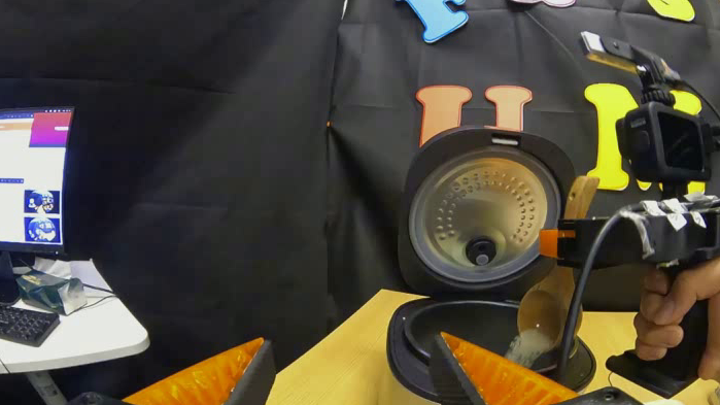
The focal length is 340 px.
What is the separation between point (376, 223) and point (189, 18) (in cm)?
84.7

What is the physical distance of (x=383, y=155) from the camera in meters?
0.905

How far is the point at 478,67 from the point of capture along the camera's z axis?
0.802 meters

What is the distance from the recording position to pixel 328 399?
36.3 cm

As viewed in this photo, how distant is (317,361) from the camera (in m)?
0.467

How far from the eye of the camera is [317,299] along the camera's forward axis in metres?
1.020

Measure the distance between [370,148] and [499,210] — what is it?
59.1 centimetres

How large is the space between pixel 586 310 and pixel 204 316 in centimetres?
102.7

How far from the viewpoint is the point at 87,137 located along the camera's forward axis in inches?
20.95

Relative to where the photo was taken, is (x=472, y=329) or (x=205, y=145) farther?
(x=205, y=145)

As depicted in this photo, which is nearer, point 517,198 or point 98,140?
point 517,198

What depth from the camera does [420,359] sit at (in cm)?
26.8

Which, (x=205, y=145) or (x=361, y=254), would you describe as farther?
(x=361, y=254)

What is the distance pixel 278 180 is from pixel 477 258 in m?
0.656

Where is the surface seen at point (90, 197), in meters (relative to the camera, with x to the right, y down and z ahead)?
(-0.622, -0.015, 0.563)

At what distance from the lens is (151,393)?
0.077 m

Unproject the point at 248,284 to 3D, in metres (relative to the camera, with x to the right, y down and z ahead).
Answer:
(-0.316, 0.266, 0.862)
